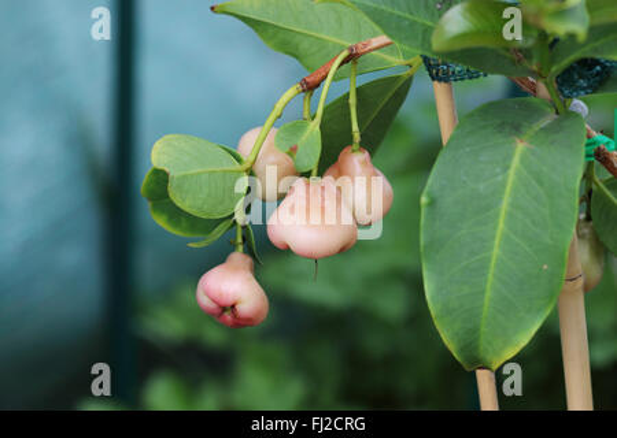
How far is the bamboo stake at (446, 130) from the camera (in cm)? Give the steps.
Opposite edges: (442, 82), (489, 410)
Real size ≈ 16.6 cm
Apparent size = √((489 − 442)² + (410 − 82)²) = 331 px
Focal length ≈ 1380 px
Depth = focal length × real size / apparent size = 1380 × 16.6 / 331 = 69.2 cm
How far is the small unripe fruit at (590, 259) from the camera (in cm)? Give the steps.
Opposite edges: (581, 218), (591, 290)
Real size ≈ 3.8 cm
Apparent size = √((591 − 581)² + (290 − 218)²) = 73 px
Depth = focal length × real size / apparent size = 1380 × 3.8 / 73 = 71.8 cm
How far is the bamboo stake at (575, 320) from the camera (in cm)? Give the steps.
Opposite edges: (575, 232), (588, 410)
Real size ≈ 8.7 cm
Apparent size = √((588 − 575)² + (410 − 232)²) = 178 px
Depth = focal length × real size / apparent size = 1380 × 8.7 / 178 = 67.4 cm
